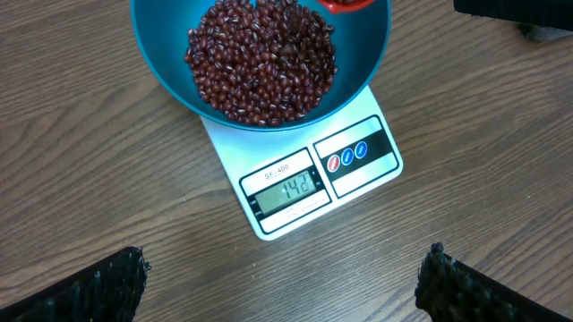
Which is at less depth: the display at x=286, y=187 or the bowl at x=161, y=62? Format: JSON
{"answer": "bowl"}

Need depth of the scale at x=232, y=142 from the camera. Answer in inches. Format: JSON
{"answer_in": 10.0}

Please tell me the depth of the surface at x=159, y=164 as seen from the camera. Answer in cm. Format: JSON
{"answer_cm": 27.0}

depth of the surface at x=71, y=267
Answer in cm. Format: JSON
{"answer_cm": 25.4}

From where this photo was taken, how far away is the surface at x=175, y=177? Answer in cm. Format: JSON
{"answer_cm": 27.0}

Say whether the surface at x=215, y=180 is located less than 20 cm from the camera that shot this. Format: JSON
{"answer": false}

